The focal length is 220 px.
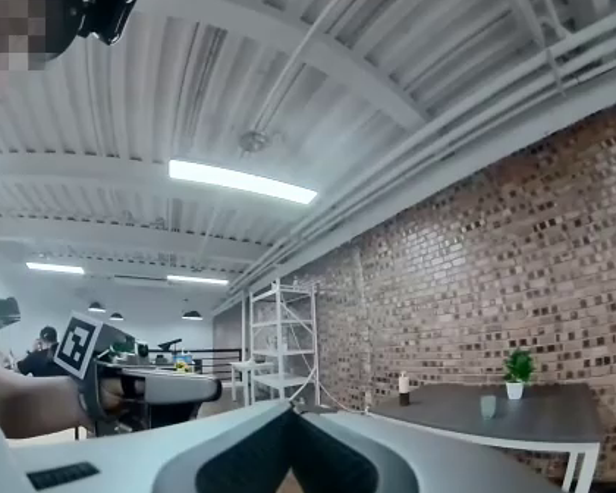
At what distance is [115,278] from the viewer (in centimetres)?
356.7

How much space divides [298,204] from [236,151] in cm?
103.3

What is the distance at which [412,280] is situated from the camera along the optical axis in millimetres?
1927

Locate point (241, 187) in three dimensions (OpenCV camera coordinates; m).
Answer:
(-0.514, -0.477, 1.708)

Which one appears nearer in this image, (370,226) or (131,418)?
(131,418)

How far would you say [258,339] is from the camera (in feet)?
11.625

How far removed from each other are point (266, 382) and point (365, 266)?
198.5cm

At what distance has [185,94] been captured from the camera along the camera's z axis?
1466 mm

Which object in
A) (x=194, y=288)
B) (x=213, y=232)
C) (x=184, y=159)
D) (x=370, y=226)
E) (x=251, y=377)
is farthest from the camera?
(x=194, y=288)

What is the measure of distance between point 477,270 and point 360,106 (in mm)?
1591

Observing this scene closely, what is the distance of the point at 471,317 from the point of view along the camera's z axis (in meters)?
1.414

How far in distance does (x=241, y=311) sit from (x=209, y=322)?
75.6 centimetres

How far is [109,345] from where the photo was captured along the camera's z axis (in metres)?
0.188

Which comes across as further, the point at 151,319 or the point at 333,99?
the point at 151,319

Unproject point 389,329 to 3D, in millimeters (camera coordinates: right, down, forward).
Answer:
(807, 782, 1996)

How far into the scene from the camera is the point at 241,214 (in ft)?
10.380

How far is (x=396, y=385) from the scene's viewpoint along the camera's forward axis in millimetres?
1754
